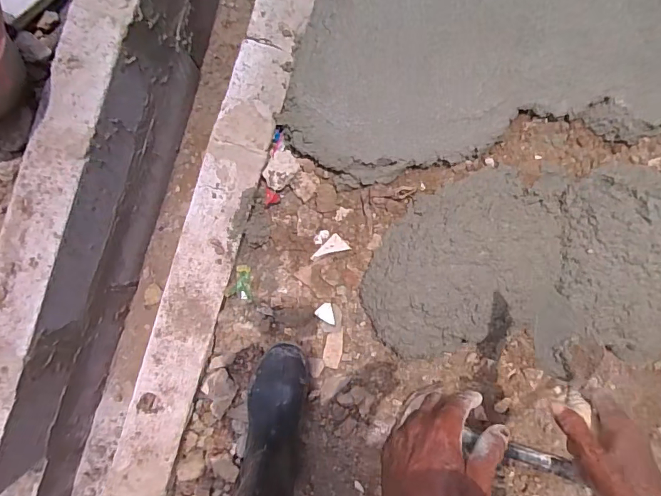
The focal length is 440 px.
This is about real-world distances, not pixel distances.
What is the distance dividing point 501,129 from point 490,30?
168 millimetres

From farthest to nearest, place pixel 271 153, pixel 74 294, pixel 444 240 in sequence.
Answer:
1. pixel 74 294
2. pixel 271 153
3. pixel 444 240

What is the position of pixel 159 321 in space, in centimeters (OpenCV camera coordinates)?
(-29.2, 12.5, 74.6)

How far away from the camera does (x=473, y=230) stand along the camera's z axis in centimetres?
69.2

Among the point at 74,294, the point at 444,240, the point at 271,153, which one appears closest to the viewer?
the point at 444,240

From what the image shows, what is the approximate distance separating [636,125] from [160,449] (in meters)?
0.974

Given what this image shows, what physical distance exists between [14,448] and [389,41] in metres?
0.986

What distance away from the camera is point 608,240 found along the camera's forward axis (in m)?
0.702

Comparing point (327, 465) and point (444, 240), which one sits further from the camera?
point (327, 465)

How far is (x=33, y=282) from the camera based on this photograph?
0.738 meters

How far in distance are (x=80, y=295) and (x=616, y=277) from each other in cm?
97.3

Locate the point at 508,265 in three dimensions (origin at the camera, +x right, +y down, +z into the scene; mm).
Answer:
(281, 27, 692)

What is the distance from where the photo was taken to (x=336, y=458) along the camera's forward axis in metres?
0.775

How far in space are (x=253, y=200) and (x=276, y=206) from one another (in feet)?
0.143

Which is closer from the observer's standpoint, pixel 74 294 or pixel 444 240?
pixel 444 240

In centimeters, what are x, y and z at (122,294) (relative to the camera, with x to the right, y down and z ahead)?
(-51.2, 11.4, 108.0)

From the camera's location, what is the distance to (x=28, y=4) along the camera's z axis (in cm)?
76.1

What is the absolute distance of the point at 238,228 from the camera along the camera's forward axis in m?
0.744

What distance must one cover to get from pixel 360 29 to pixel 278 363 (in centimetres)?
58.3

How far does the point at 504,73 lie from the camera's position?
73.5 centimetres

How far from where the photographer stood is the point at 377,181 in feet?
2.458

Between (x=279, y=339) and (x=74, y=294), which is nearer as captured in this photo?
(x=279, y=339)

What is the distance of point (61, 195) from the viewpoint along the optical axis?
2.461ft
